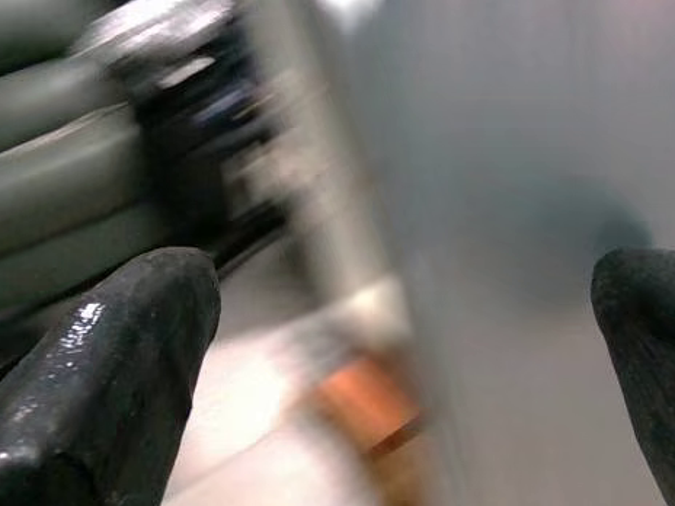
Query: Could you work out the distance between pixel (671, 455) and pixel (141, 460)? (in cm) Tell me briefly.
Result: Around 6.8 cm.
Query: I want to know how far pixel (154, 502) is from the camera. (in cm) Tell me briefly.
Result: Around 7.6 cm.
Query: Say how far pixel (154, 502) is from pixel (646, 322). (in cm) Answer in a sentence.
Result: It comes to 6.9 cm.
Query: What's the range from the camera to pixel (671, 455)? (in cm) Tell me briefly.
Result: Roughly 7.6 cm from the viewpoint.
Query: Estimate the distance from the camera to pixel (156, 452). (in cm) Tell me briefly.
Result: Estimated at 7.5 cm.
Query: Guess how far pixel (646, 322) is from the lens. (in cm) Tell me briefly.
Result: Estimated at 7.9 cm.
